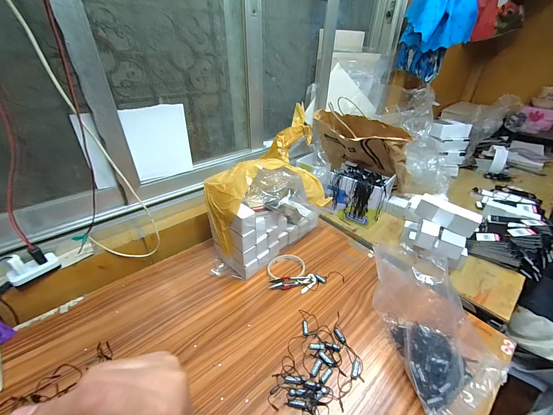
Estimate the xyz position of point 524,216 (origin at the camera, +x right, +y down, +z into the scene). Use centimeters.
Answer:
(72.4, 2.5, 70.5)

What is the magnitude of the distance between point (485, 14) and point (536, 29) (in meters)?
0.486

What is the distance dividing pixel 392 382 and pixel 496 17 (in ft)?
5.349

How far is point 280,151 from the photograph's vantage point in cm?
55.3

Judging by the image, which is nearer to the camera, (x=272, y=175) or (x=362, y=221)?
(x=272, y=175)

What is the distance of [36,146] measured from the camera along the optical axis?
44.5 centimetres

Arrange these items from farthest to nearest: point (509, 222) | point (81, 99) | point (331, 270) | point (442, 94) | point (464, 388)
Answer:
1. point (442, 94)
2. point (509, 222)
3. point (331, 270)
4. point (81, 99)
5. point (464, 388)

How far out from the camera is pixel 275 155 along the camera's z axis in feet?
1.875

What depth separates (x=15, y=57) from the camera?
0.406 meters

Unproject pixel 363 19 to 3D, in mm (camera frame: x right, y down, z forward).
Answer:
(342, -738, 950)

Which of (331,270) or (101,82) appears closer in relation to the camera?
(101,82)

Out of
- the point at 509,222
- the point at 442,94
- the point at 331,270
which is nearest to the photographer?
the point at 331,270

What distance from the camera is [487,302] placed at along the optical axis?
0.499 m

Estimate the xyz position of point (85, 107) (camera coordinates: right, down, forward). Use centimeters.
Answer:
(-36.3, -19.0, 46.1)

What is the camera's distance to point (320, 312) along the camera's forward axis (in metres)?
0.493

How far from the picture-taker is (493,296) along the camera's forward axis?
1.675 ft

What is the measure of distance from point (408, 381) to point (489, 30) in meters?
1.607

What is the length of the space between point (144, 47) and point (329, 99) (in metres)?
0.584

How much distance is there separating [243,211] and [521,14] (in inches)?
66.94

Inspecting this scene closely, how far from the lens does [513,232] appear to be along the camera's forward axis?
597 millimetres

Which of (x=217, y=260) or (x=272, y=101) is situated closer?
(x=217, y=260)

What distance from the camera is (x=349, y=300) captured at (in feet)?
1.693

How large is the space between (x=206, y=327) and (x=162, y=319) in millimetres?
91
